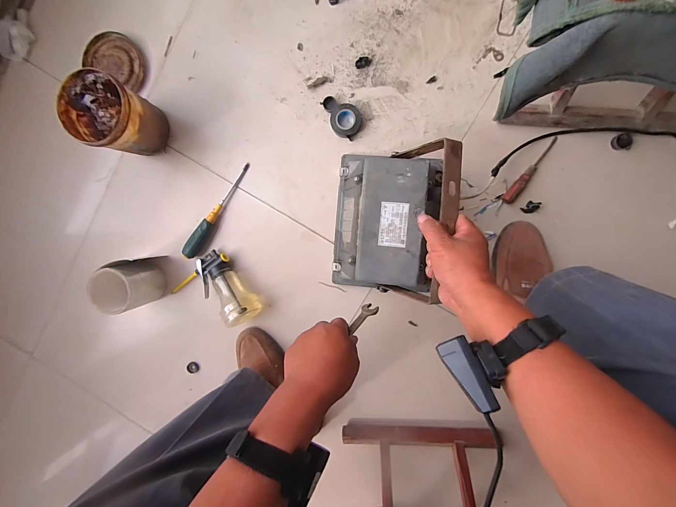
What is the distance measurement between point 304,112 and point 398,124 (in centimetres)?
18.3

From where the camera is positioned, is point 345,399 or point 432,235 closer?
point 432,235

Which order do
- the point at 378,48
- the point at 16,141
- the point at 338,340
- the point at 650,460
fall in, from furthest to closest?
the point at 16,141
the point at 378,48
the point at 338,340
the point at 650,460

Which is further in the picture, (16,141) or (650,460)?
(16,141)

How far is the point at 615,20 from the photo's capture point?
0.283m

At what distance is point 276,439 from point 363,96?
22.41 inches

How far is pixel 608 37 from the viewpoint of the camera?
0.301m

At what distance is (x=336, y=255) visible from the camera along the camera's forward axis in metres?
0.601

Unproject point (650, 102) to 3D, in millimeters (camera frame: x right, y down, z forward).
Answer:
(518, -250, 502)

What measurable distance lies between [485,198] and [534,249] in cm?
12.6

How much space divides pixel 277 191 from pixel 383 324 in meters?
0.354

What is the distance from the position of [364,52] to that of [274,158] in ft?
0.859

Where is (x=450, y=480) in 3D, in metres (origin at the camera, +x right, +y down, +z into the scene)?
(0.237, 0.479, 0.640)

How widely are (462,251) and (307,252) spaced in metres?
0.351

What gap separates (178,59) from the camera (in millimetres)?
593

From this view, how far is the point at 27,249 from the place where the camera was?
0.780 metres

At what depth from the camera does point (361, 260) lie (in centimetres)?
45.4

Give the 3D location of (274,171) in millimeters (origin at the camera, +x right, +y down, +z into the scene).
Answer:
(-129, -167, 613)

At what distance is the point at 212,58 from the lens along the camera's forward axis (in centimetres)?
59.2

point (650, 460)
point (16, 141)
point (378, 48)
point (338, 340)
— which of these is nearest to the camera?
point (650, 460)

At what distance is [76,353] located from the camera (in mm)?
844

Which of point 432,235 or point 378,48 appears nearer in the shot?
point 432,235

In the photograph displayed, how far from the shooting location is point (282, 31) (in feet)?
1.882
